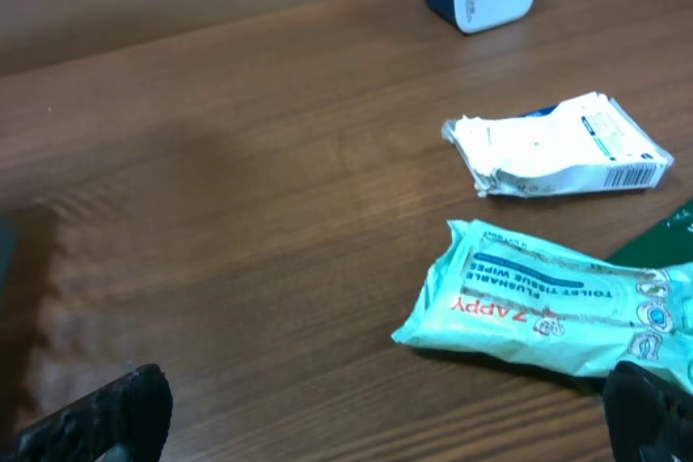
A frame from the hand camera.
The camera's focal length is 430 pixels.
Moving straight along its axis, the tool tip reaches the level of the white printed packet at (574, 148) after 19.1 centimeters.
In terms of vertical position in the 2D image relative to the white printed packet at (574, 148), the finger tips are further down.
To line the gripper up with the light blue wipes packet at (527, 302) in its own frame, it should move 5.9 centimeters right and 3.3 centimeters down.
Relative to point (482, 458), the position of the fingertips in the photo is higher.
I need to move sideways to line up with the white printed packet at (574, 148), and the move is 11.4 centimeters right.
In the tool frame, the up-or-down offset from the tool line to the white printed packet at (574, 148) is 0.5 centimeters up.
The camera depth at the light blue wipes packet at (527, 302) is 18.1 centimeters.
